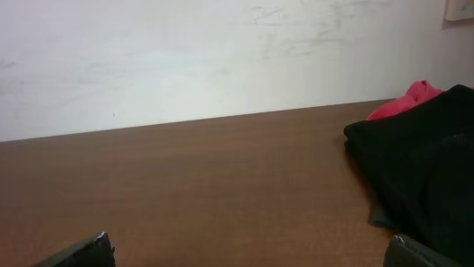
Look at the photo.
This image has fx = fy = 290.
(1) From the jaws, how far left or right is the dark garment at (445, 155)?
Solution: right 9.6 in
(2) How deep is the dark garment at (445, 155) relative to the fingertips, in the gripper's pointing direction?
Solution: 9.8 in
